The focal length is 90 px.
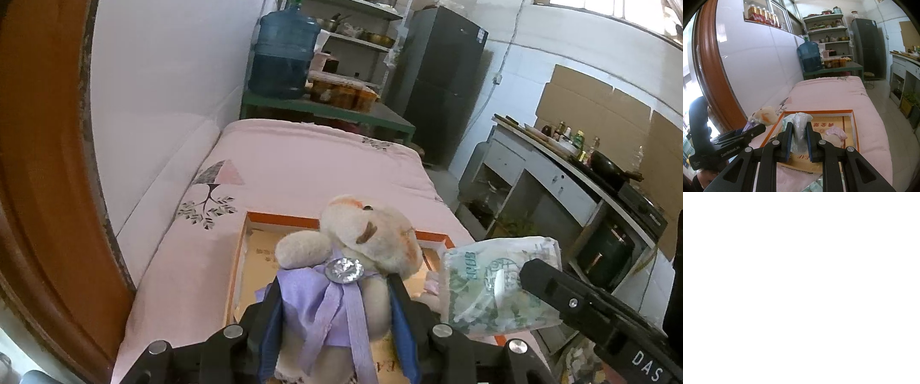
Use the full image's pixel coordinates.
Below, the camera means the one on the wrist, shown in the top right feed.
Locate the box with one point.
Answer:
(855, 118)

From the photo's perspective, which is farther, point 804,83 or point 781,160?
point 804,83

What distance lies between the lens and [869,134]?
224 mm

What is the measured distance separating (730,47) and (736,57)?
0.057 metres

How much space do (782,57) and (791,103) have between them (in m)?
0.415

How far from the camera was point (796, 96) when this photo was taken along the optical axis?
60.2 centimetres

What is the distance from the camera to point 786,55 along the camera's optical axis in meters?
0.772

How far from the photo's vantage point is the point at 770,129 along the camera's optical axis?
0.379 m

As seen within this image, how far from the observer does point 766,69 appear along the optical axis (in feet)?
1.632

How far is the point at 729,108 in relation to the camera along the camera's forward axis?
0.273 metres

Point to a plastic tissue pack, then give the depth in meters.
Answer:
(800, 125), 0.111 meters

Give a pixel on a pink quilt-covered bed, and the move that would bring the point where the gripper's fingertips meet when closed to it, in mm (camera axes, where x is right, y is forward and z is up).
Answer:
[831,91], offset (189, 402, 93)

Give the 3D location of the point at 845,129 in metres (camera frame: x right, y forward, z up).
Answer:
(0.156, 0.271, -0.098)

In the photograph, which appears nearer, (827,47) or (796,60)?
(796,60)

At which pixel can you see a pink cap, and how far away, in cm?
[835,135], 21.0 cm

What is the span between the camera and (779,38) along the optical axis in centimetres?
64.5

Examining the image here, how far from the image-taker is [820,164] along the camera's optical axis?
0.201m

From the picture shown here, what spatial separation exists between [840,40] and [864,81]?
1.114 meters

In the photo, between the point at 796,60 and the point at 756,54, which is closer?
the point at 756,54

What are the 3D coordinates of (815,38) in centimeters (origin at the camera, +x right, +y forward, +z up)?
(38.0, 189.5, 156.9)

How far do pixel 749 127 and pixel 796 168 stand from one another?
0.547 ft
